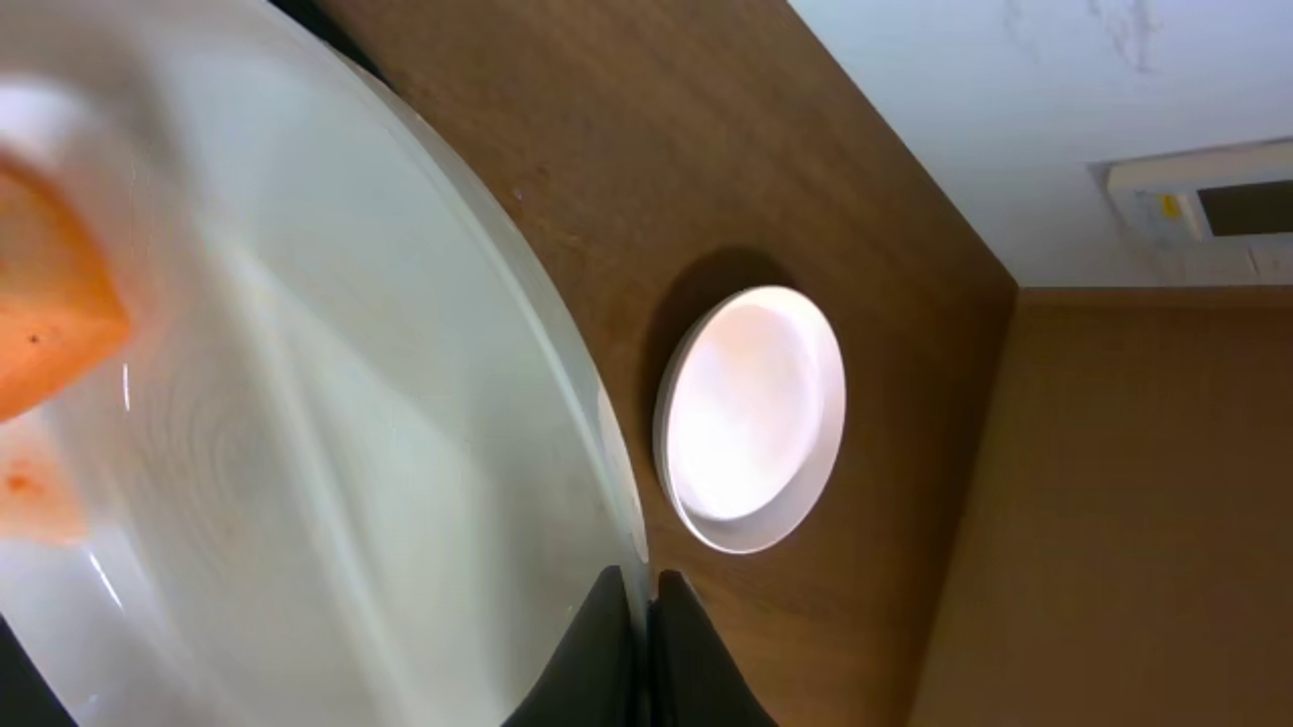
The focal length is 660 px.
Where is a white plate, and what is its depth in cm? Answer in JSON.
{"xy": [752, 392], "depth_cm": 47.3}
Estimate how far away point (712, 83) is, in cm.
43.4
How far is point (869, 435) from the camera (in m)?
0.59
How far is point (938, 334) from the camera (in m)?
0.65
